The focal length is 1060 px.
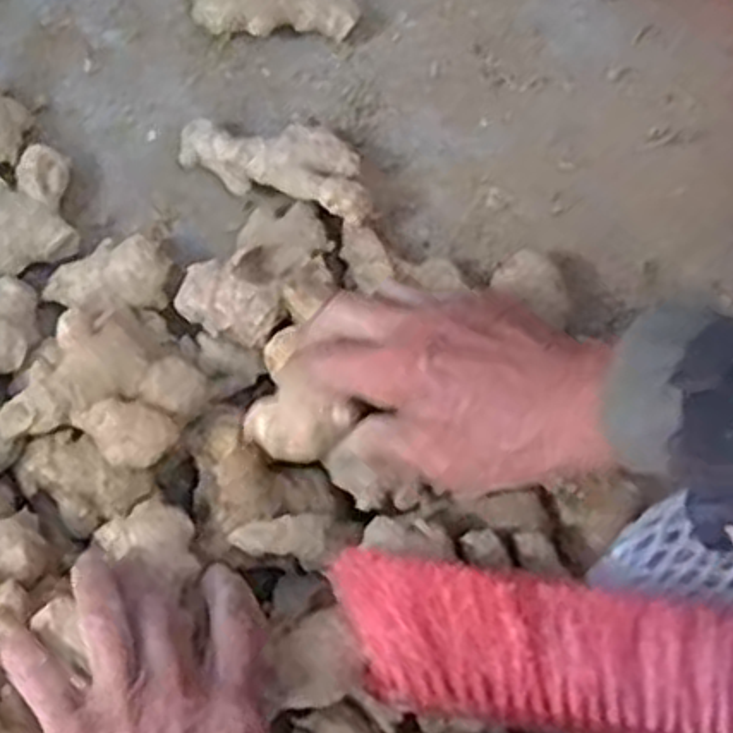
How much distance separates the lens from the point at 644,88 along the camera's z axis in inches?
26.64

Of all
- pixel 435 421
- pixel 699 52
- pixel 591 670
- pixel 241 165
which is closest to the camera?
pixel 435 421

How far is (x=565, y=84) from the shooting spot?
0.669 m

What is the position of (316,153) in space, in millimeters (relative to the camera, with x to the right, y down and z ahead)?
(-29, -123, 607)

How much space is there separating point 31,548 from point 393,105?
34.0 centimetres

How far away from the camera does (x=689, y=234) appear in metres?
0.675

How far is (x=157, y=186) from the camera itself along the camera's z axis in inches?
24.42

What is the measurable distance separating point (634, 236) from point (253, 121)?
0.792 ft

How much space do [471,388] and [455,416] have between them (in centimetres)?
1.4

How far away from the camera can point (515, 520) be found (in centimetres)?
59.6

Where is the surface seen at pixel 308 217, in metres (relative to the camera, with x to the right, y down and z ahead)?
(-0.034, -0.087, 0.616)

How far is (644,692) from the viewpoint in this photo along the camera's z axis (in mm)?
531

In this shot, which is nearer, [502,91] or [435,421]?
[435,421]

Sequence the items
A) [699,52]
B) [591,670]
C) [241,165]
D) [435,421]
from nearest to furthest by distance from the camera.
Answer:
[435,421]
[591,670]
[241,165]
[699,52]

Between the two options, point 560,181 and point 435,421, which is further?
point 560,181

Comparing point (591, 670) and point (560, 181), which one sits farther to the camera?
point (560, 181)

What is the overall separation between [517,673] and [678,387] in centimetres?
17.0

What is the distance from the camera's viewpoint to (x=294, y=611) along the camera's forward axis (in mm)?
551

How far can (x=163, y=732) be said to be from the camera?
1.374ft

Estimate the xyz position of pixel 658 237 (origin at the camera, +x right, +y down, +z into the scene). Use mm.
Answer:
(174, -80, 672)

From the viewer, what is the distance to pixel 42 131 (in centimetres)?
61.0

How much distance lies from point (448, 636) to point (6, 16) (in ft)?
1.457

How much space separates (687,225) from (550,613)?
0.899 ft
